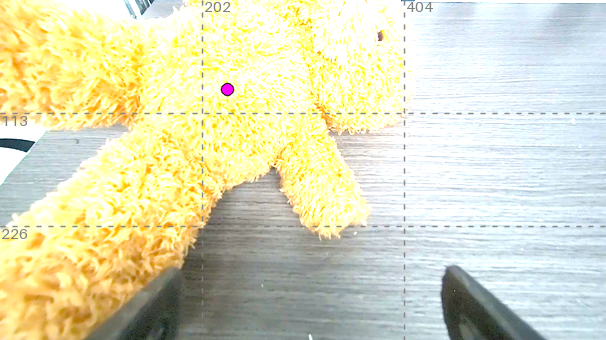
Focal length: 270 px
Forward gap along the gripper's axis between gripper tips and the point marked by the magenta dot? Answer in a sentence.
Along the tool axis, the point marked by the magenta dot sits beyond the tool tip by 3.5 inches.
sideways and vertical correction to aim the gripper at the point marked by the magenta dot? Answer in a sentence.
To line the gripper up with the point marked by the magenta dot, it should move 1.8 inches to the left and 1.5 inches up.
